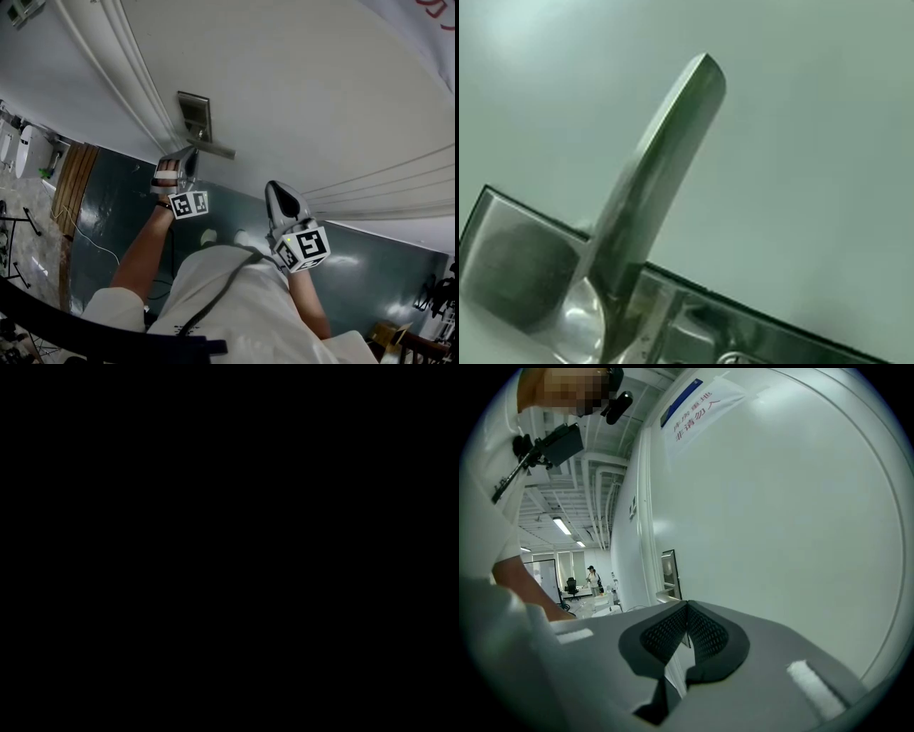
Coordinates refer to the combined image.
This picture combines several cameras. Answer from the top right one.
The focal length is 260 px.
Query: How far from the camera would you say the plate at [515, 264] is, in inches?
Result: About 5.7 in
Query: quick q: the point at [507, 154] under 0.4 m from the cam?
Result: Yes
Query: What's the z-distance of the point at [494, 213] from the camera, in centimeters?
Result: About 15.8 cm
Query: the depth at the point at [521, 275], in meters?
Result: About 0.143 m
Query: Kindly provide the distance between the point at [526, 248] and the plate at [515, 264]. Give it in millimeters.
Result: About 12 mm
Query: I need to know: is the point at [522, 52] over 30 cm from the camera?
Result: No
